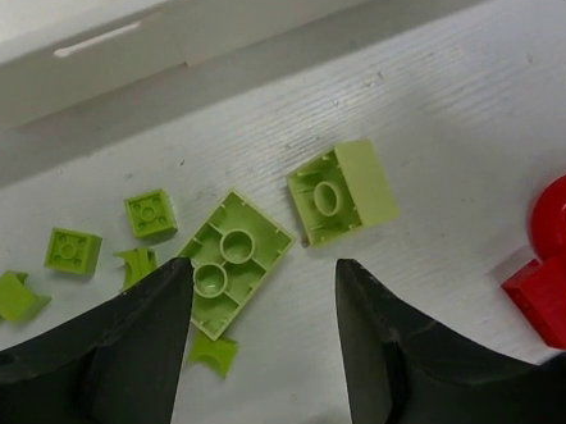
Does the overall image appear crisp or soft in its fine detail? Soft
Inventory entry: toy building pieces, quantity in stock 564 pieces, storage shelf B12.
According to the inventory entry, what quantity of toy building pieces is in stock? 564 pieces
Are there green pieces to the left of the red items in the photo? Yes, there are green pieces to the left of the red items.
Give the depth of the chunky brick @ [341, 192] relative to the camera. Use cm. 18.2
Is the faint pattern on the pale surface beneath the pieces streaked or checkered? Streaked
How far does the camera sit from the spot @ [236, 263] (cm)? 18.4
